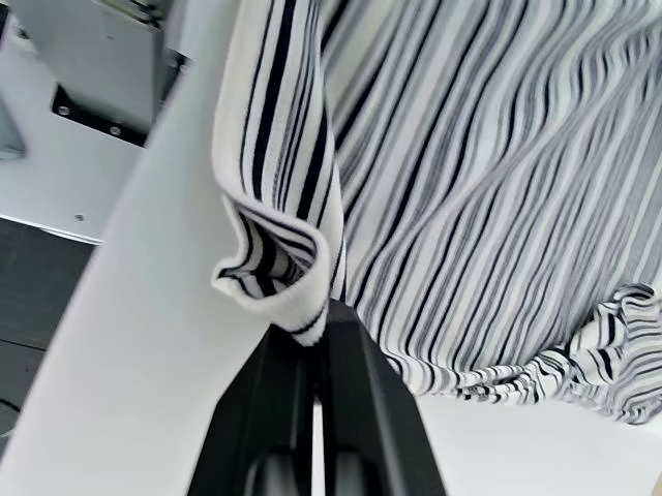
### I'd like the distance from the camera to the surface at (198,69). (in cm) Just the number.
9

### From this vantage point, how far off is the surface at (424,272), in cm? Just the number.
13

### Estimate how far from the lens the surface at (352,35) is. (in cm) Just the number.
10

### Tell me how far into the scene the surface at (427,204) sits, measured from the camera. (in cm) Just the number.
13

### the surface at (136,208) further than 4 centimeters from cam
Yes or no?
yes

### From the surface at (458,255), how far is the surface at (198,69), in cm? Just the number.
12

